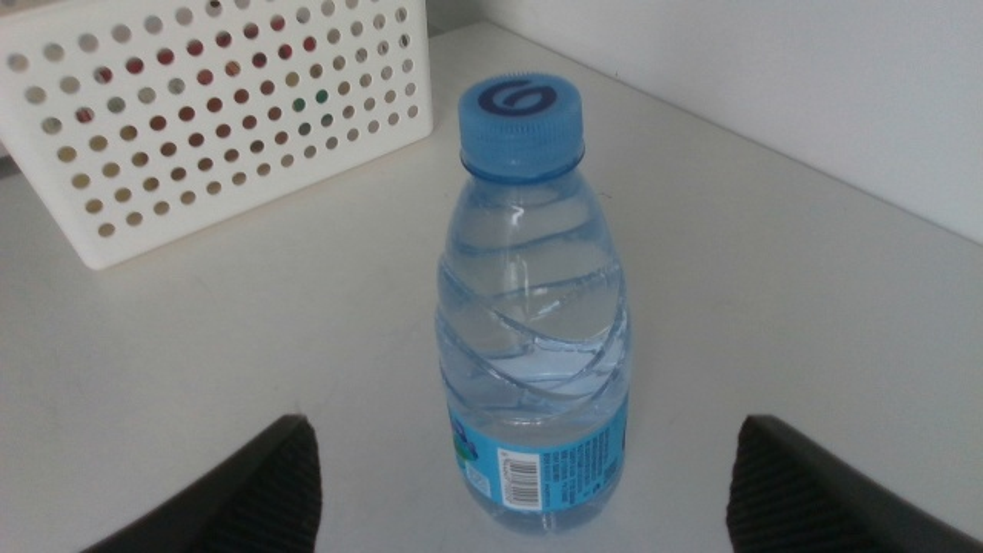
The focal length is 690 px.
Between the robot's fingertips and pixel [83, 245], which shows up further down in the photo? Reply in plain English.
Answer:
The robot's fingertips are further down in the photo.
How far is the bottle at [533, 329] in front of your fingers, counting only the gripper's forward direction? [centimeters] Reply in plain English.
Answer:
The gripper's remaining advance to be level with the bottle at [533, 329] is 8.0 centimeters.
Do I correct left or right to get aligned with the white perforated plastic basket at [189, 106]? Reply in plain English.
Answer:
Compared with the jaws, the white perforated plastic basket at [189, 106] is off to the left.
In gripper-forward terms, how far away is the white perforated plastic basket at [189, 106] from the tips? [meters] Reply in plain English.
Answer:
The forward distance from the fingertips along the gripper's pointing direction to the white perforated plastic basket at [189, 106] is 0.292 meters.
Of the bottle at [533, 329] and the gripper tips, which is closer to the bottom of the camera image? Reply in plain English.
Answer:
The gripper tips are closer to the bottom edge than the bottle at [533, 329].
